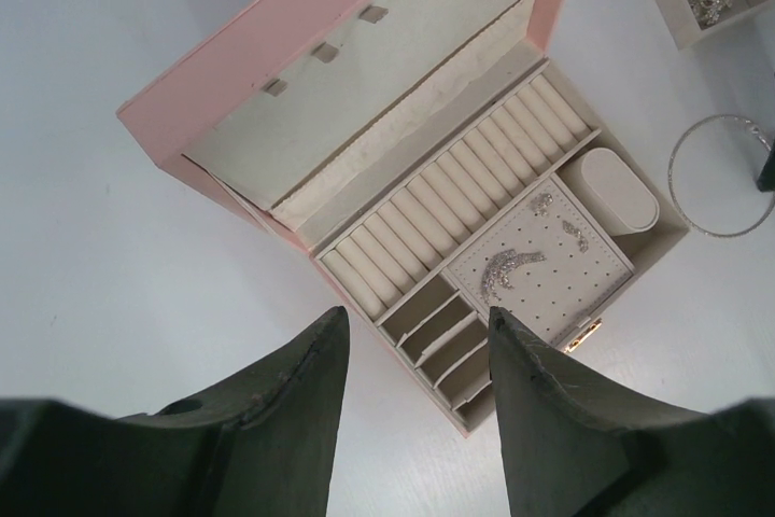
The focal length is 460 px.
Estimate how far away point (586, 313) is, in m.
0.340
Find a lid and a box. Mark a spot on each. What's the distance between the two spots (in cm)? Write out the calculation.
Lid: pixel (611, 180), depth ≈ 33.4 cm
Box: pixel (377, 124), depth ≈ 28.4 cm
Offset across the image ≈ 16.7 cm
Depth offset = 33.4 - 28.4 = 5.0 cm
Total distance = sqrt(offset across the image^2 + depth offset^2) = sqrt(16.7^2 + 5.0^2) = 17.4 cm
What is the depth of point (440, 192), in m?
0.340
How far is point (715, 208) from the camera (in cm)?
43.0
